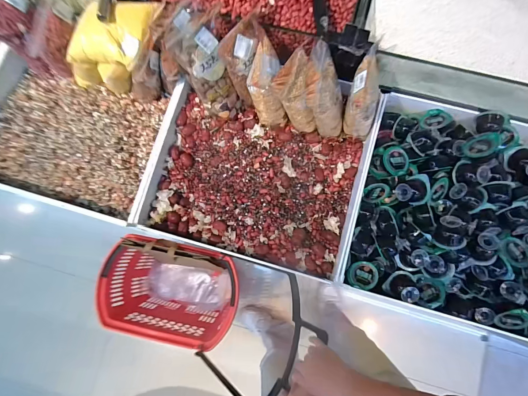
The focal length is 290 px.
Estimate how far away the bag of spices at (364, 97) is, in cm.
54.2
